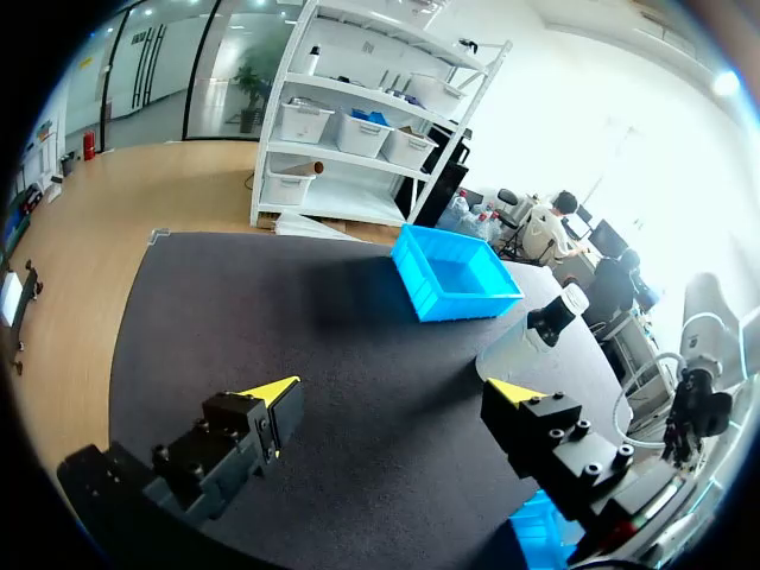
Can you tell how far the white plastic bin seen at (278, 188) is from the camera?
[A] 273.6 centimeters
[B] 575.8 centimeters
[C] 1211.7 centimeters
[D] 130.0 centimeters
D
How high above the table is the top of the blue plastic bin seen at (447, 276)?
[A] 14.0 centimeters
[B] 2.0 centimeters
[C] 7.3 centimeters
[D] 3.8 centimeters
C
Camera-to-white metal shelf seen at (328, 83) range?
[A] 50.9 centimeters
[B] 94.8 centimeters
B
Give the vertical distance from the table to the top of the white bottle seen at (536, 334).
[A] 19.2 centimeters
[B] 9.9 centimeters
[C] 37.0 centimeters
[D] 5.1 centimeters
A
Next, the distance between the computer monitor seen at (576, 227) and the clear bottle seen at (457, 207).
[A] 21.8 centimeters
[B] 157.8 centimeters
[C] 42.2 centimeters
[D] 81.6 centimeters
B
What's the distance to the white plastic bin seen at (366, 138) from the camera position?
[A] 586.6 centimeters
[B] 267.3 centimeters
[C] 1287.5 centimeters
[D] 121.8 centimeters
D
